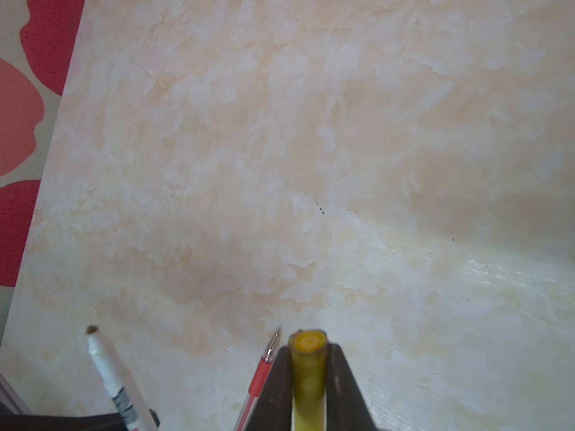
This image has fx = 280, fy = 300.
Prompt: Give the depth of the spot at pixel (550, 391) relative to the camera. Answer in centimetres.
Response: The estimated depth of the spot at pixel (550, 391) from the camera is 15.1 centimetres.

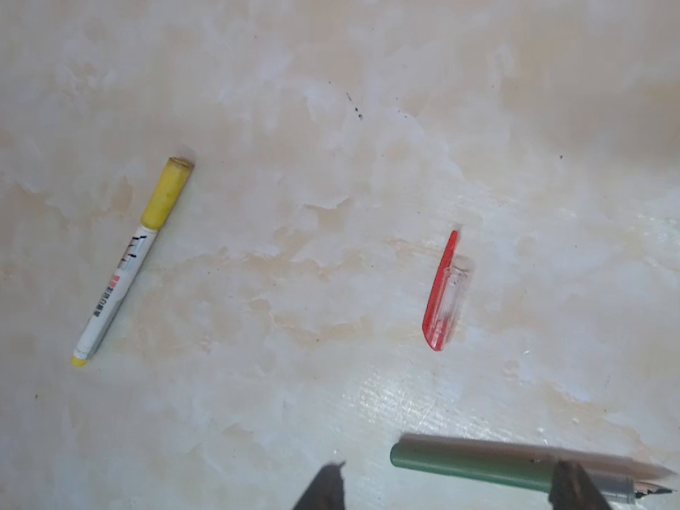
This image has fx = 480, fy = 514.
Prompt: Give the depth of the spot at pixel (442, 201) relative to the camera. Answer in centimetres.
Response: The estimated depth of the spot at pixel (442, 201) from the camera is 21.5 centimetres.

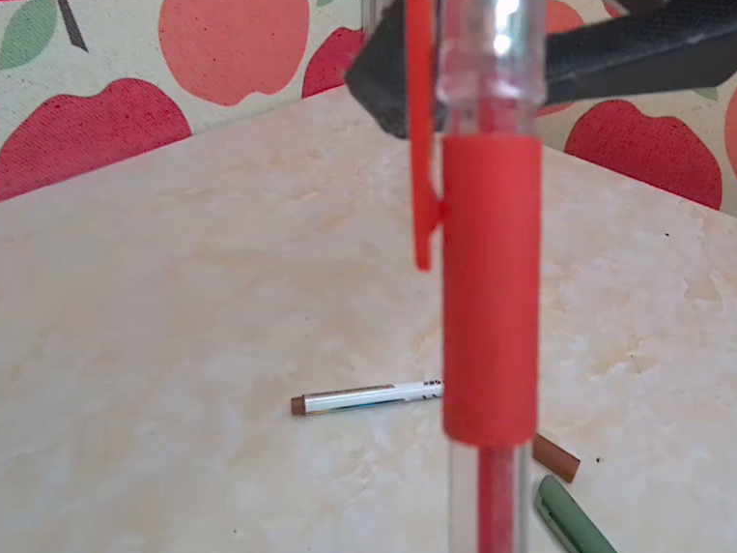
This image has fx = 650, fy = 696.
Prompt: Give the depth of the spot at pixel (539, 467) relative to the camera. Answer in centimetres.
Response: The estimated depth of the spot at pixel (539, 467) from the camera is 34.3 centimetres.

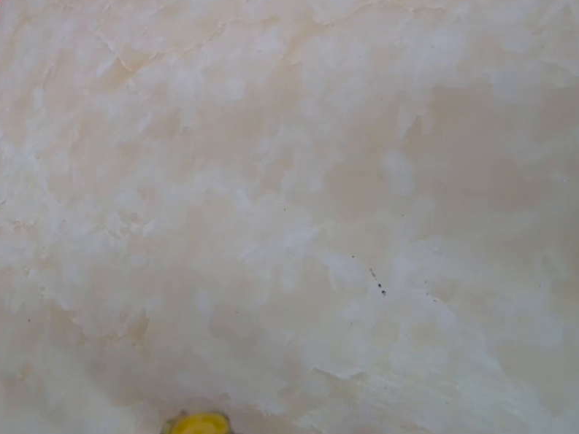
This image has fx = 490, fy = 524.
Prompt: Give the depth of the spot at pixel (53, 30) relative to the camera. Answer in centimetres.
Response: The estimated depth of the spot at pixel (53, 30) from the camera is 45.3 centimetres.

